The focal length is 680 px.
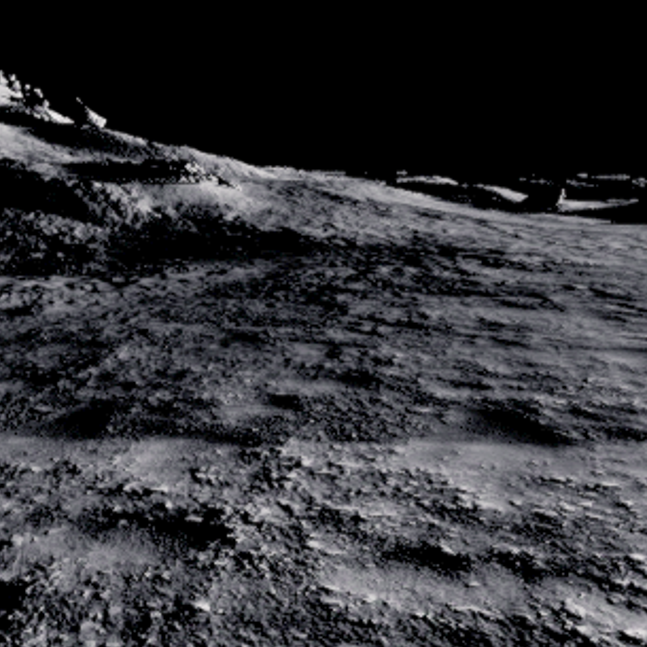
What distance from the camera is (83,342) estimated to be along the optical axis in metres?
11.4

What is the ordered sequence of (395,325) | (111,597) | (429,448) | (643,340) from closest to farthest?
(111,597)
(429,448)
(643,340)
(395,325)

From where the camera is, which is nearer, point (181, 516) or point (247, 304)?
point (181, 516)

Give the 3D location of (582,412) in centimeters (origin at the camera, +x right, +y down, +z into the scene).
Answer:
(236, 80, 606)

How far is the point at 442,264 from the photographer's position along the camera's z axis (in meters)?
22.1

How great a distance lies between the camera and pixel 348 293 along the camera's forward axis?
1592cm

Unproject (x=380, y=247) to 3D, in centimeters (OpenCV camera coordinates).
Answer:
(246, -321, 2818)

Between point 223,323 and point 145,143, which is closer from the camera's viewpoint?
point 223,323

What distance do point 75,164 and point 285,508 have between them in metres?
50.5

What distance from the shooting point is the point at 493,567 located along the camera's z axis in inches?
123

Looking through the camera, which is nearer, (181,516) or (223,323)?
(181,516)

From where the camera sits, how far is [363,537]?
357 centimetres

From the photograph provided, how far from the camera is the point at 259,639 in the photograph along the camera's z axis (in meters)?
2.66

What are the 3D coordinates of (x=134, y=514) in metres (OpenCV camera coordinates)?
(-1.12, 1.14, 4.17)

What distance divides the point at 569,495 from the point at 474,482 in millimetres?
615

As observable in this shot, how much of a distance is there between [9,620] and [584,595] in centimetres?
245

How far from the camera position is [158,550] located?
360cm

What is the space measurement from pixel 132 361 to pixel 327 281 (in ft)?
30.1

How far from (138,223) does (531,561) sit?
3543cm

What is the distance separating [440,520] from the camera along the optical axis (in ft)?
12.3

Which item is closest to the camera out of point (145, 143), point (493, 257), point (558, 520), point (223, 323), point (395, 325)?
point (558, 520)

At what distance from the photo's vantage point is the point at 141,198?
132ft

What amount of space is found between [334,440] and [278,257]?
819 inches
